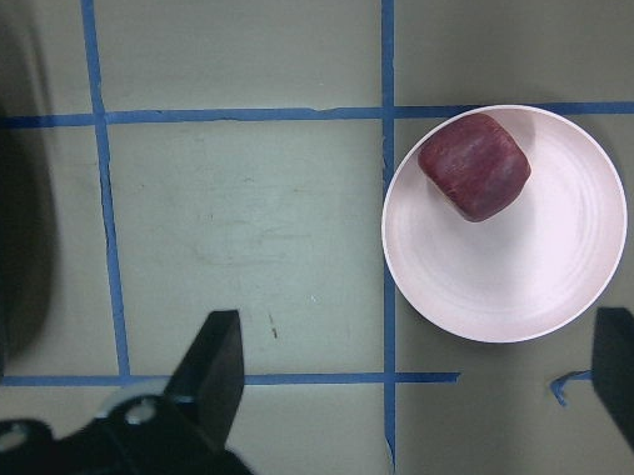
[request] Say the depth of the plate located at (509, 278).
A) 110.2 cm
B) 50.1 cm
C) 22.8 cm
[reply] B)
[request] How far do I shift left or right to line up with the plate?
A) 9.7 cm to the right
B) 9.7 cm to the left
[reply] A)
